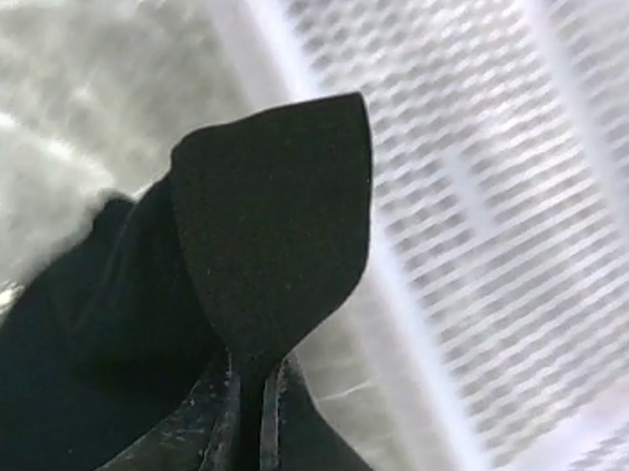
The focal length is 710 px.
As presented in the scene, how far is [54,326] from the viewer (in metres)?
0.261

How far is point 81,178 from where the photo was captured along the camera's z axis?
28.2 cm

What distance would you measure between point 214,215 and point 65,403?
0.157 m

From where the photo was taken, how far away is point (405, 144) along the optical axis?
1.155ft

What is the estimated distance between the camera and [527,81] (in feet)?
1.304

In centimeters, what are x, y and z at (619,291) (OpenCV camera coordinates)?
(16.9, 3.1, 39.6)

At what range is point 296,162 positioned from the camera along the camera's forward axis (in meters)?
0.134

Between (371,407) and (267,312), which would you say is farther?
(371,407)

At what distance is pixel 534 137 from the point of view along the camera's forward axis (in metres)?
0.391

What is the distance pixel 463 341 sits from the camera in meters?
0.343

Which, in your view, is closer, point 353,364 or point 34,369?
point 34,369

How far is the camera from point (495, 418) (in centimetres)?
34.2

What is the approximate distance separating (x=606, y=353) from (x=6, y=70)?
0.326 meters

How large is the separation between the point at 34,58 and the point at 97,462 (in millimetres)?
162

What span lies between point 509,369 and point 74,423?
0.210 m

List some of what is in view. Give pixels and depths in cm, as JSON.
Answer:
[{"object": "underwear", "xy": [269, 210], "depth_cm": 13.3}]

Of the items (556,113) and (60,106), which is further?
(556,113)

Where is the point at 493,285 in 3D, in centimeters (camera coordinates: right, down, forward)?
(9.0, 2.6, 35.9)
